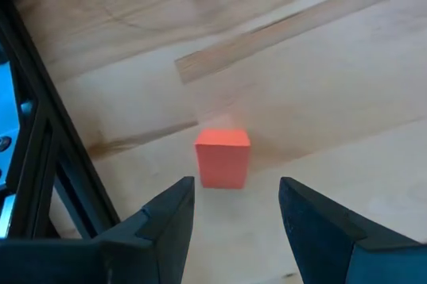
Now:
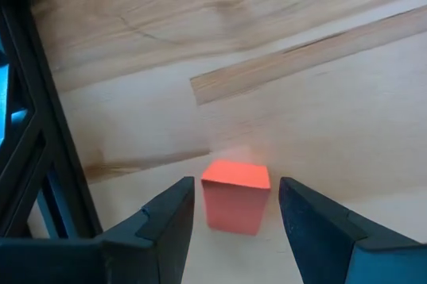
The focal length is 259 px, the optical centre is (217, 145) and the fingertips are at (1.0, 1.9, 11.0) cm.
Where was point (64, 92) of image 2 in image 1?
[60, 81]
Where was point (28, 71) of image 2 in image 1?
[25, 65]
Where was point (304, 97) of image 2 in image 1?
[273, 69]
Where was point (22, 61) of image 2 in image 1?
[19, 57]
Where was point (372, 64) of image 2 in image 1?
[326, 38]
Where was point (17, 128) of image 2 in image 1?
[27, 117]
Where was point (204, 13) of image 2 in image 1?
[180, 2]
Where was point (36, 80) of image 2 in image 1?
[33, 73]
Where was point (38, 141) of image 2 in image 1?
[46, 128]
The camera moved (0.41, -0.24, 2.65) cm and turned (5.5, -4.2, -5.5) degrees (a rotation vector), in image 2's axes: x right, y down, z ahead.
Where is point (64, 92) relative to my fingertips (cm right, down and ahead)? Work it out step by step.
Same point in image 1: (60, 81)
Lens distortion: small
Corrected for the turn = (60, 81) rotated by (-5.5, 4.2, 5.5) degrees = (93, 96)
Shift in x = 93 - 64 = 29 px
Pixels from centre = 93 - 217 = -124 px
Depth = (focal length * move right - pixels from centre * move ahead) / shift = (259 * 0.41 - (-124) * 2.65) / 29 = (106.19 - (-328.6)) / 29 = 434.79 / 29 = 15.0 cm
Right of the camera = (x - centre x) * depth / focal length = (64 - 217) * 15.0 / 259 = -8.9 cm
Down from the camera = (y - centre y) * depth / focal length = (92 - 145) * 15.0 / 259 = -3.1 cm
Offset = (right, down, depth) - fingertips = (-8.9, -3.1, 15.0) - (1.0, 1.9, 11.0) = (-9.9, -5.0, 4.0) cm
Between the fingers? no
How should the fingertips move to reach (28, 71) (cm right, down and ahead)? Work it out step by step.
Same point in image 1: (25, 65)
Lens distortion: small
Corrected for the turn = (25, 65) rotated by (-5.5, 4.2, 5.5) degrees = (64, 79)
Shift in x = 64 - 28 = 36 px
Pixels from centre = 64 - 217 = -153 px
Depth = (focal length * move right - pixels from centre * move ahead) / shift = (259 * 0.41 - (-153) * 2.65) / 36 = (106.19 - (-405.45)) / 36 = 511.64 / 36 = 14.2 cm
Right of the camera = (x - centre x) * depth / focal length = (28 - 217) * 14.2 / 259 = -10.4 cm
Down from the camera = (y - centre y) * depth / focal length = (71 - 145) * 14.2 / 259 = -4.1 cm
Offset = (right, down, depth) - fingertips = (-10.4, -4.1, 14.2) - (1.0, 1.9, 11.0) = (-11.4, -6.0, 3.2) cm
Between the fingers? no
